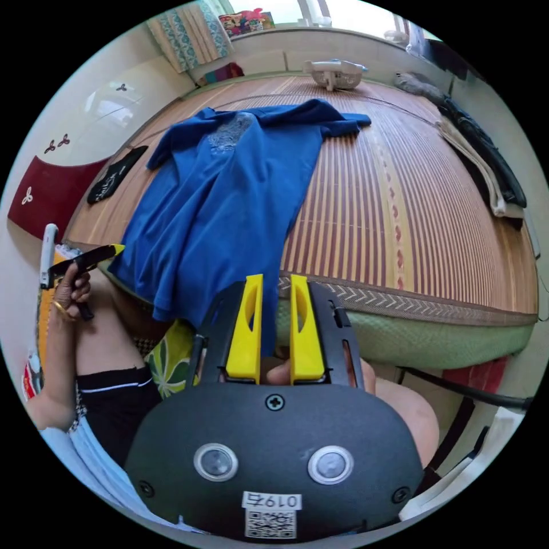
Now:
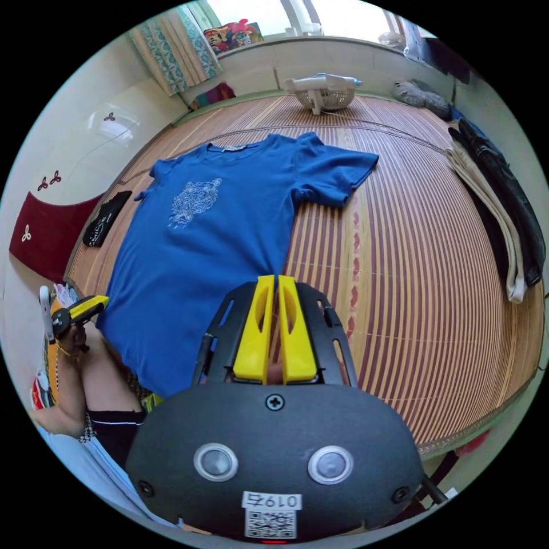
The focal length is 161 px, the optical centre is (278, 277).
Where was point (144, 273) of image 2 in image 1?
[188, 177]
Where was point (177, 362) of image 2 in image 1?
[234, 233]
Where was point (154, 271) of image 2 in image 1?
[202, 172]
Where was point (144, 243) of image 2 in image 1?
[184, 160]
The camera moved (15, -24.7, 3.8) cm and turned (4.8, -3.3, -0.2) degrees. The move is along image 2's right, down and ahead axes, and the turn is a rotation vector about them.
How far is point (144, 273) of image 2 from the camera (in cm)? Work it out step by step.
Same point in image 1: (188, 177)
Lens distortion: too large to triangulate
Depth by eye ≈ 37.3 cm
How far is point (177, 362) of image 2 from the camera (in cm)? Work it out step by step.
Same point in image 1: (234, 233)
Lens distortion: too large to triangulate
Depth by eye ≈ 28.1 cm
